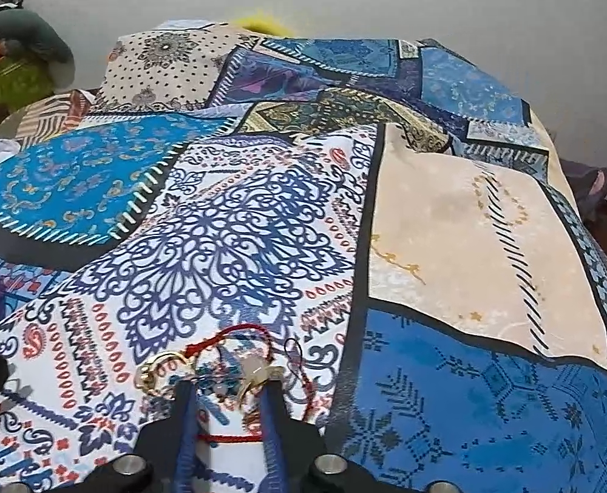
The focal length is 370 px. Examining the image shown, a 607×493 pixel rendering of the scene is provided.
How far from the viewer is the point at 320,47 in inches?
26.51

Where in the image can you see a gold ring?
(156, 374)

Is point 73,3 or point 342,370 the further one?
point 73,3

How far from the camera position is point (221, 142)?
1.006 ft

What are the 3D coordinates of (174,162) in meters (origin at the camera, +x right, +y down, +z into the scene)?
(-0.101, -0.070, 0.286)

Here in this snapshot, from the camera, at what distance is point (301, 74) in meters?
0.600

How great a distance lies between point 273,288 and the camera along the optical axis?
0.155 meters

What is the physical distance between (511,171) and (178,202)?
290mm

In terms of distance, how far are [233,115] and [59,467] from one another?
411 mm

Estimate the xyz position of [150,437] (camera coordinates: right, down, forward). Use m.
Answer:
(-0.036, 0.046, 0.077)

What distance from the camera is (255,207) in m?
0.185

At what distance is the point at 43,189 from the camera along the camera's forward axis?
27.8cm

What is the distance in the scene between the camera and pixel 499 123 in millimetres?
519

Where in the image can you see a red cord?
(247,333)

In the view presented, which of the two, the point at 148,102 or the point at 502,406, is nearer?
the point at 502,406

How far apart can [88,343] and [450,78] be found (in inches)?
26.99

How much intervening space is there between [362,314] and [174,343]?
0.244ft

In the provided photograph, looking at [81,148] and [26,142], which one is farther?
[26,142]

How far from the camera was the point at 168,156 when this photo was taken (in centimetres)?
29.3
